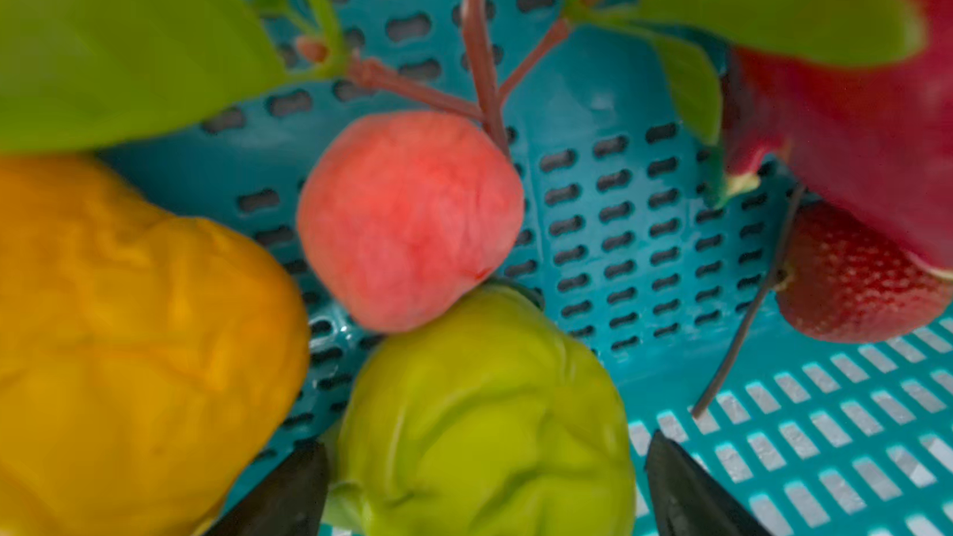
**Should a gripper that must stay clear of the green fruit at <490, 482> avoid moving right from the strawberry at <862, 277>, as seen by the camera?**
No.

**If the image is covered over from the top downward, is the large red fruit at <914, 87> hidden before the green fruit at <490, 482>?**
Yes.

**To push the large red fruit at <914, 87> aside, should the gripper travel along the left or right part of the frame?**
Right.

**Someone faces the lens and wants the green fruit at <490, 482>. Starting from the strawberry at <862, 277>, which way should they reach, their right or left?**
Right.

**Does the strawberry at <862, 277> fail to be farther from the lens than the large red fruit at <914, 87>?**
No.

